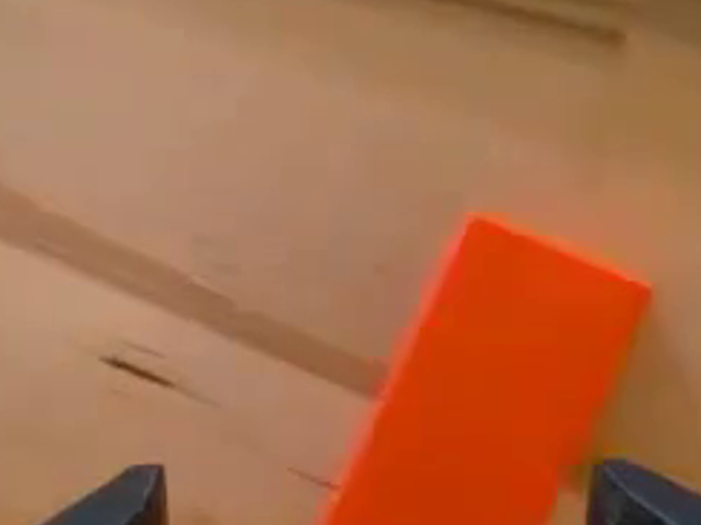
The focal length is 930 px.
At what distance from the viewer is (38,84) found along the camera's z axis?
183 millimetres

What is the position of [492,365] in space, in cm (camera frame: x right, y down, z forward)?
(2.1, 1.6, 14.1)

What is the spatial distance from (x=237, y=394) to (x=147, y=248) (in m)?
0.032

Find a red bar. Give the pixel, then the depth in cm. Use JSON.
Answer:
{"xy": [484, 431], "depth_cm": 14.0}

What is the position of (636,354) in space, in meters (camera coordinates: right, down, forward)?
(0.045, 0.015, 0.150)

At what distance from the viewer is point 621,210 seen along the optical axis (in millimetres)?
154

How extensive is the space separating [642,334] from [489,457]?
1.30 inches

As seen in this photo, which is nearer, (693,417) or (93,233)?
(693,417)

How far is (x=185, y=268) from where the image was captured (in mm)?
170

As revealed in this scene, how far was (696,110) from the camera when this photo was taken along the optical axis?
0.154m

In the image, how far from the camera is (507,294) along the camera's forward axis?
0.467 ft

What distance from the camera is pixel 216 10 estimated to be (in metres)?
0.176

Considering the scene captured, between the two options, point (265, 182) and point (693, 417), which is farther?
point (265, 182)

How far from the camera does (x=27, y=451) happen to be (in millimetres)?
172

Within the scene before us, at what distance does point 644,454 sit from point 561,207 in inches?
1.65

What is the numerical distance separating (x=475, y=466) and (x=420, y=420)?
0.035 feet

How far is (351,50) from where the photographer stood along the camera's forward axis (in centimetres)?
16.9
